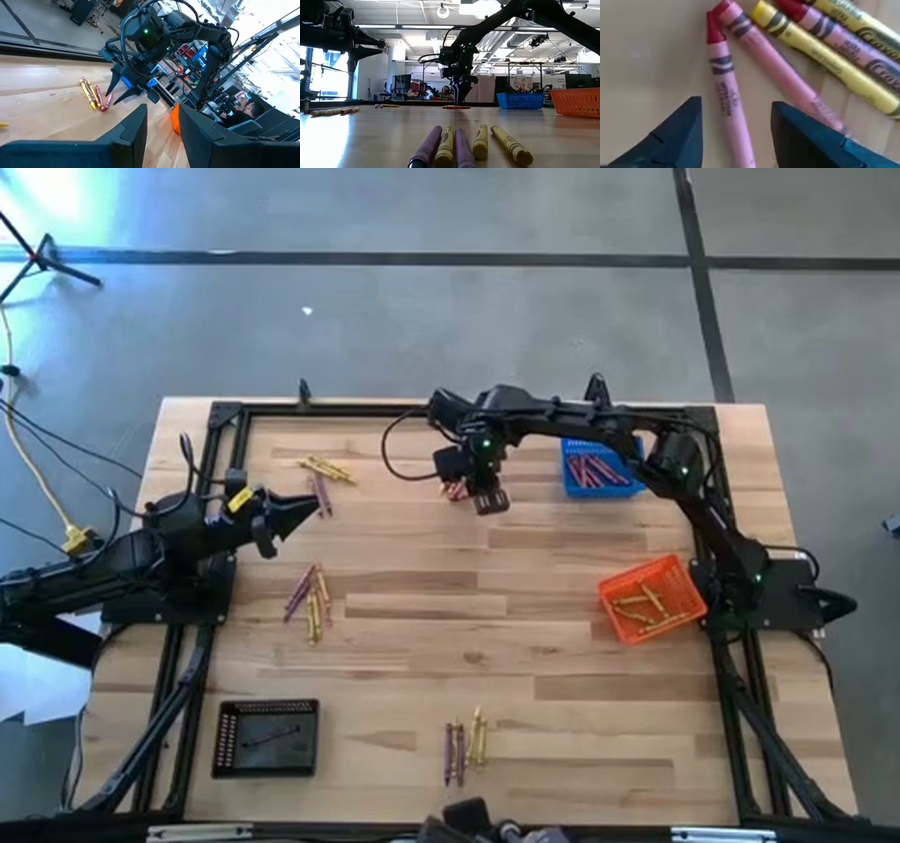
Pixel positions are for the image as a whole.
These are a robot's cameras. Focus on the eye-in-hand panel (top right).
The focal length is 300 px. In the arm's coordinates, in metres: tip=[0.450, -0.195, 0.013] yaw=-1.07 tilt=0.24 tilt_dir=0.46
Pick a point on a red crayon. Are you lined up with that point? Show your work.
Red crayon: at (730, 116)
Spot straight below the gripper: (742, 103)
Error right in the picture: about -0.005 m
Error up in the picture: about -0.005 m
Picture right, in the arm's axes = (cos(yaw), sin(yaw)) = (cos(-1.07), sin(-1.07)) = (0.480, -0.877)
Picture up, in the arm's axes = (-sin(yaw), cos(yaw)) = (0.877, 0.480)
Move = error right * picture right + error up * picture up = -0.005 * (0.480, -0.877) + (-0.005) * (0.877, 0.480) = (-0.007, 0.002) m
New position = tip + move = (0.450, -0.195) + (-0.007, 0.002) = (0.443, -0.193) m
Length of the move = sqrt((-0.007)^2 + 0.002^2) = 0.007 m
Lined up (within 0.02 m)? 0.007 < 0.02, so yes
